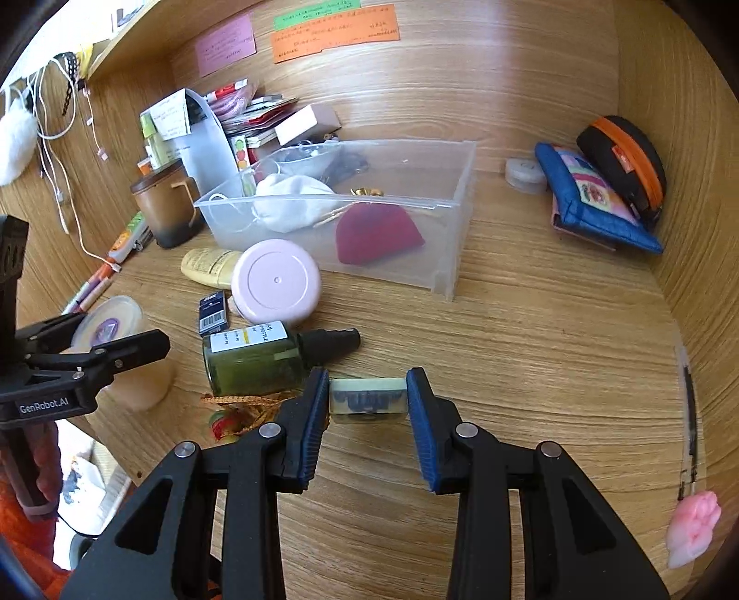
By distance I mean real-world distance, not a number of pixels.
Report the point-to-point distance between the point at (x=331, y=513) and the point at (x=460, y=70). Roughly is fine. Use a full sentence.
Measured in 3D, the distance from the point at (x=331, y=513) to the point at (x=460, y=70) is 19 inches.

How far is the point at (x=439, y=545) from me, looking through this camera? Roughly is fine. Tell me briefly.
The point at (x=439, y=545) is at a depth of 4 inches.

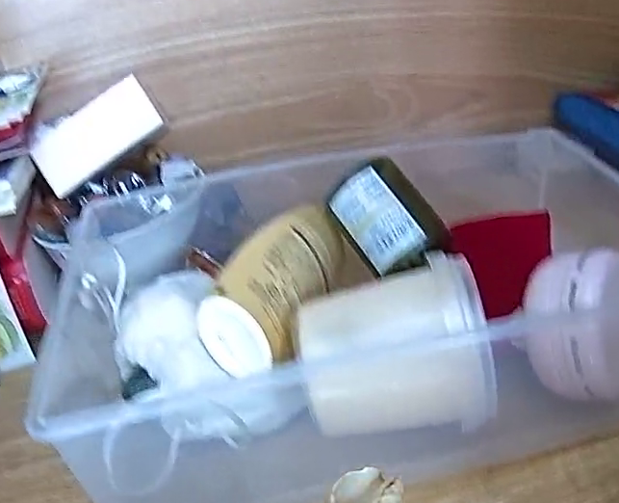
Report the point-to-point distance between the point at (x=79, y=161) and the point at (x=572, y=317). Roughly is fine. Use a full sentence.
Measured in 3D, the distance from the point at (x=79, y=161) to the point at (x=572, y=317) is 10 inches.

How far is the point at (x=573, y=44) from me, looking through this camera? Roughly is fine. Tell me briefly.
The point at (x=573, y=44) is at a depth of 17 inches.

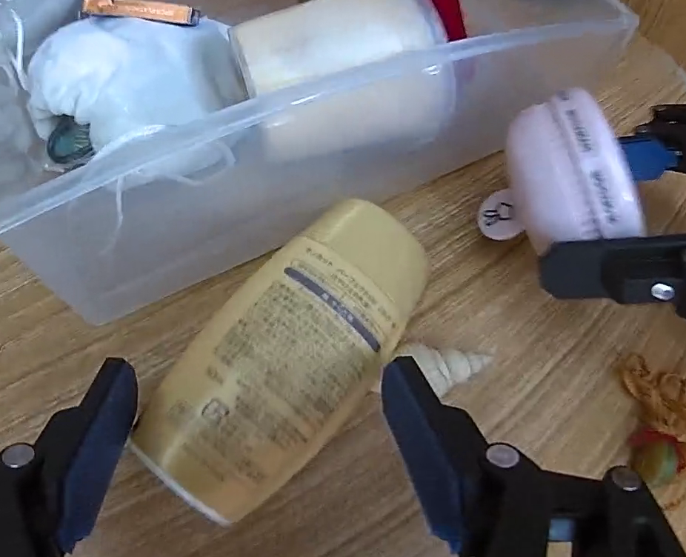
Report the point-to-point distance between the point at (x=544, y=261) and the point at (x=556, y=5). Roughly is fine. Use a full sentence.
Measured in 3D, the distance from the point at (x=544, y=261) to the point at (x=556, y=5) is 6 inches.

How far is the point at (x=75, y=215) from me, looking through this camera? Roughly is fine. Tell me briefly.
The point at (x=75, y=215) is at a depth of 3 inches.

